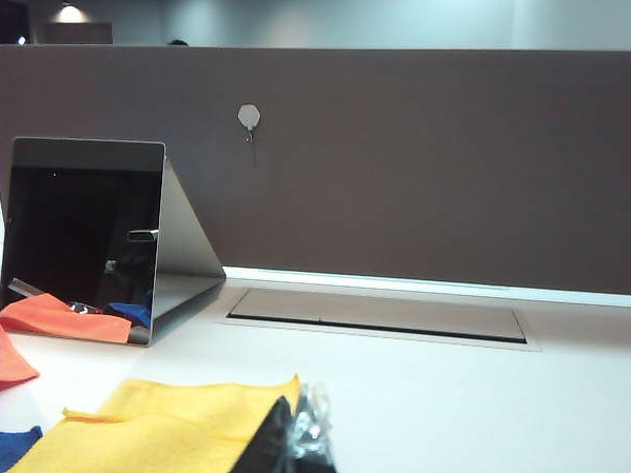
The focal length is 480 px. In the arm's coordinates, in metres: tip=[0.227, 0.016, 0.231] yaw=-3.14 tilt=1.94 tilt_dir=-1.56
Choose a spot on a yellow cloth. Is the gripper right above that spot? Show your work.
Yellow cloth: at (152, 426)
Where the gripper would land: below the image
Error right in the image ≈ -0.136 m
Error up in the image ≈ 0.241 m
Image right, in the arm's axes = (cos(yaw), sin(yaw)) = (cos(-3.14), sin(-3.14)) = (-1.000, -0.002)
Image up, in the arm's axes = (-sin(yaw), cos(yaw)) = (0.002, -1.000)
Move = error right × image right + error up × image up = -0.136 × (-1.000, -0.002) + 0.241 × (0.002, -1.000) = (0.136, -0.241) m
Target = tip + move = (0.227, 0.016) + (0.136, -0.241) = (0.363, -0.225) m
Distance to move = √(0.136² + (-0.241)²) = 0.277 m
Lined up (within 0.02 m)? 0.277 ≥ 0.02, so no
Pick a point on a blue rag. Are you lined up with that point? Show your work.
Blue rag: at (14, 446)
Where the gripper would land: below the image
Error right in the image ≈ -0.246 m
Error up in the image ≈ 0.240 m
Image right, in the arm's axes = (cos(yaw), sin(yaw)) = (cos(-3.14), sin(-3.14)) = (-1.000, -0.002)
Image up, in the arm's axes = (-sin(yaw), cos(yaw)) = (0.002, -1.000)
Move = error right × image right + error up × image up = -0.246 × (-1.000, -0.002) + 0.240 × (0.002, -1.000) = (0.246, -0.240) m
Target = tip + move = (0.227, 0.016) + (0.246, -0.240) = (0.473, -0.224) m
Distance to move = √(0.246² + (-0.240)²) = 0.344 m
Lined up (within 0.02 m)? 0.344 ≥ 0.02, so no
